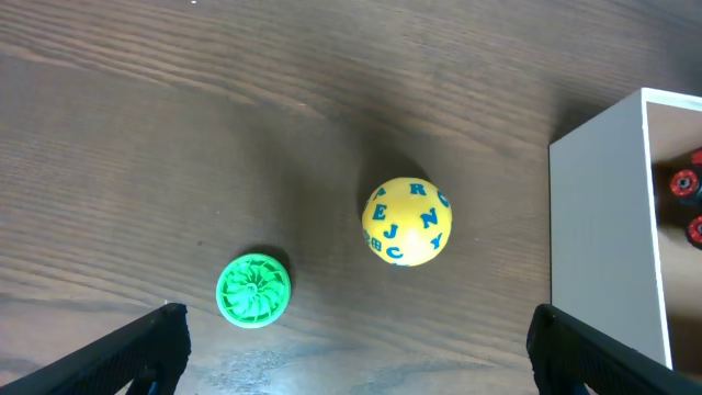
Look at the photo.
Would the green disc have to shift left in the image to move horizontally toward the yellow ball?
No

If a person has spotted the yellow ball, is looking leftward in the picture the right advice for finding the green disc?
Yes

